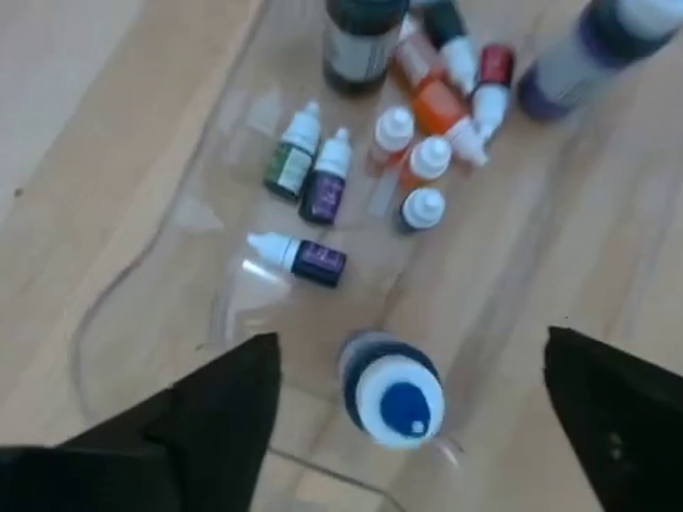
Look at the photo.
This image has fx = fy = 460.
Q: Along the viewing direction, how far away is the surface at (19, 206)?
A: 22.8 cm.
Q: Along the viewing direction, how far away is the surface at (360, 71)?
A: 21.6 cm.
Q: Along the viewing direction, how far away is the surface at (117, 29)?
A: 24.1 cm.
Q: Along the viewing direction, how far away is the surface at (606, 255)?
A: 24.4 cm.
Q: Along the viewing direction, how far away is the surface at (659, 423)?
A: 6.6 cm.
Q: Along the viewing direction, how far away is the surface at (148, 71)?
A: 23.9 cm.
